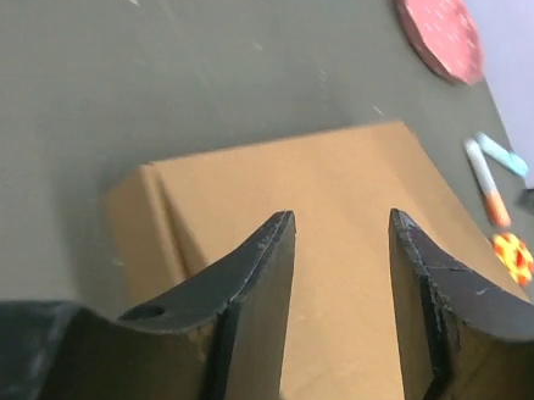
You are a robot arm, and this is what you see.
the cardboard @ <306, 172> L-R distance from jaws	0.022 metres left
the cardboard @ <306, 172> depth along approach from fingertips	0.114 metres
